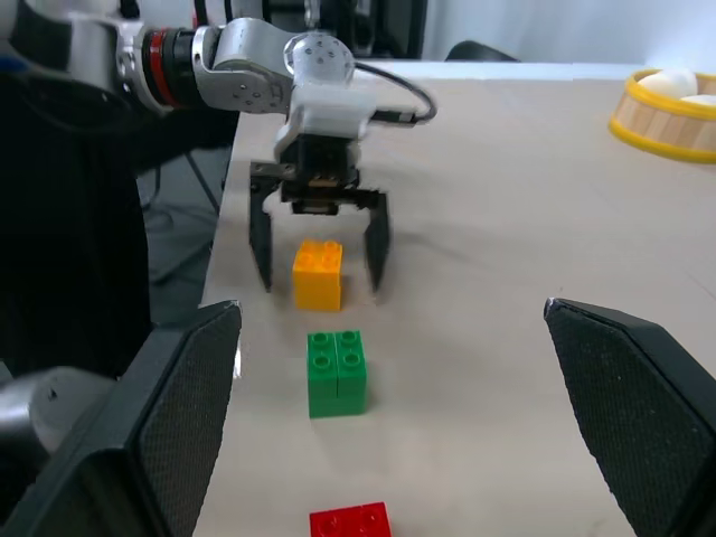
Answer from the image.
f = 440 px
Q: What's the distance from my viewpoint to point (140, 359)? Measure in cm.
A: Depth: 7.1 cm.
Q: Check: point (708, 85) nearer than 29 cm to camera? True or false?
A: False.
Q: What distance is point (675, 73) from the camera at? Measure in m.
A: Point (675, 73) sits about 0.553 m away.
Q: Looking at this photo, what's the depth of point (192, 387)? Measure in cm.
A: Around 7.4 cm.
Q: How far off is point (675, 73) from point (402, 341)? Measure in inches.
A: About 21.6 in apart.
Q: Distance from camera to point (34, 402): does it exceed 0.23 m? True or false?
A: True.
